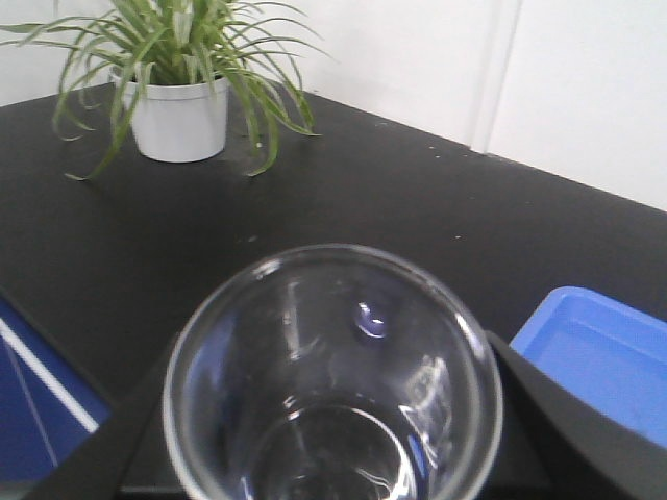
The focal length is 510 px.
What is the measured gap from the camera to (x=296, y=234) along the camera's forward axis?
2.292ft

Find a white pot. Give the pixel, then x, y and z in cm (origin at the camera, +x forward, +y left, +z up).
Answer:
[177, 120], at (79.3, 24.0, 17.3)

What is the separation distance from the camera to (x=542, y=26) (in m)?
0.830

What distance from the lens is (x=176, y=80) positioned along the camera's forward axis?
76.8 centimetres

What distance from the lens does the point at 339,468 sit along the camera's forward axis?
0.380 feet

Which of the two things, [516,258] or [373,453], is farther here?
[516,258]

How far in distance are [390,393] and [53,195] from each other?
0.750m

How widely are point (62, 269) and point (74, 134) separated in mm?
396

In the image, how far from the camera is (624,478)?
0.217 feet

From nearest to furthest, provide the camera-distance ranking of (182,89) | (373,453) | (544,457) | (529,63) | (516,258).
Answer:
(544,457)
(373,453)
(516,258)
(182,89)
(529,63)

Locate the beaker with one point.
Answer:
(335,376)

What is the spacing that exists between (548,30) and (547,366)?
0.555 metres

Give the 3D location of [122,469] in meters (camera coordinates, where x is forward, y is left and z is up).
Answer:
(0.076, 0.031, -0.034)

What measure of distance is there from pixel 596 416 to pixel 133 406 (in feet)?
0.252

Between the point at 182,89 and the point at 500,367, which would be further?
the point at 182,89

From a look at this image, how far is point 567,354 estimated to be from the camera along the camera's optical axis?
0.550 meters

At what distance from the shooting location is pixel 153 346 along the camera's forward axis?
1.690 feet

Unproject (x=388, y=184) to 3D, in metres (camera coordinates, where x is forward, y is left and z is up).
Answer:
(0.840, -0.087, 0.079)

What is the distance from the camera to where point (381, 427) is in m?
0.120
